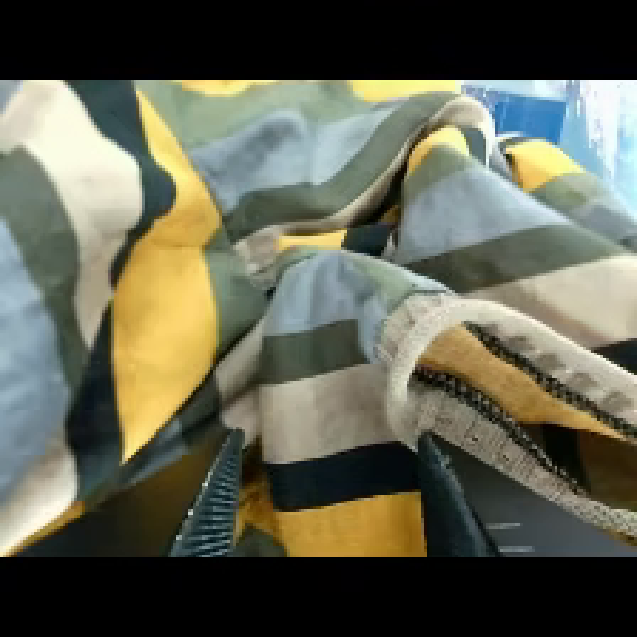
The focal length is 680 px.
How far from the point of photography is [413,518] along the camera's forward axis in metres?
0.110

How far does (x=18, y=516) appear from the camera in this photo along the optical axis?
0.386 feet

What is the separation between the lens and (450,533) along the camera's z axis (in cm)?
10.1

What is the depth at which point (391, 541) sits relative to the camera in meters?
0.103

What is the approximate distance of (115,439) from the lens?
0.138 meters
